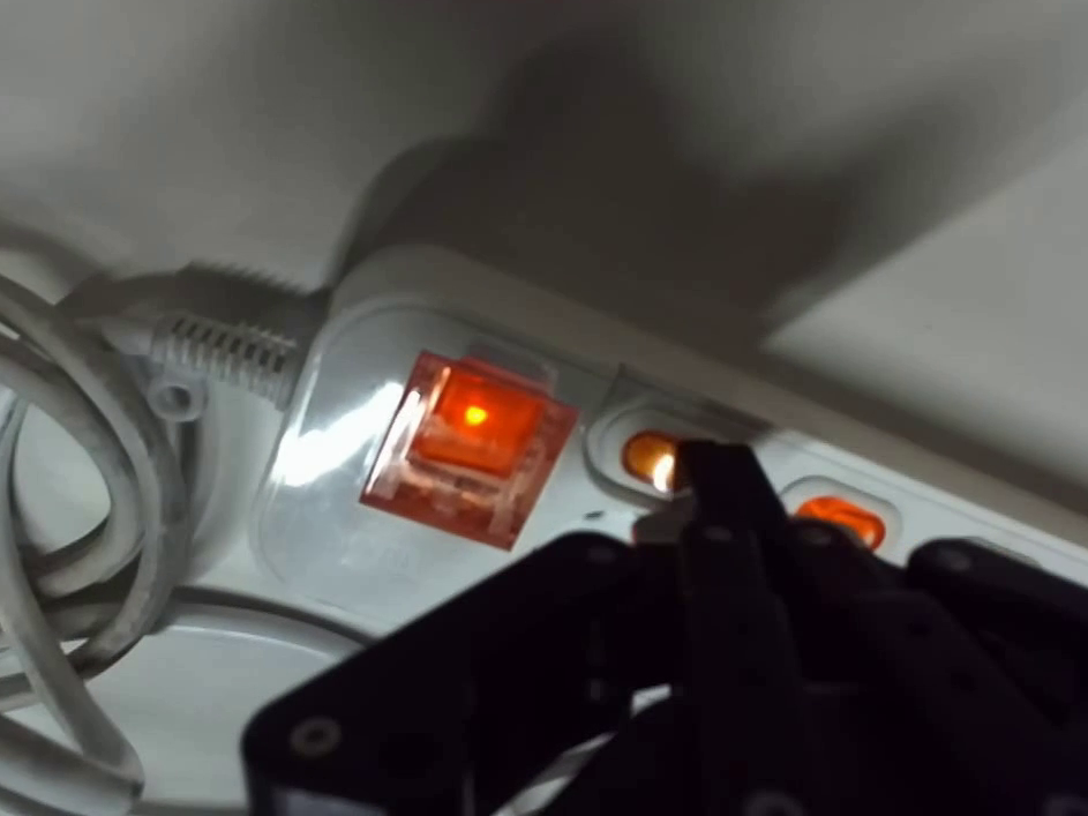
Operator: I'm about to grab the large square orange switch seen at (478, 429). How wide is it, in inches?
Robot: 1.3
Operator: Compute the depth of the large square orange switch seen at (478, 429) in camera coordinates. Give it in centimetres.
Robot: 16.4
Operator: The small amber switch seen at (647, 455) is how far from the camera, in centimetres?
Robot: 17.1
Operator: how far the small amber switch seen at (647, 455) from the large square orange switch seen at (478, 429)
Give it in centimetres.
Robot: 3.5
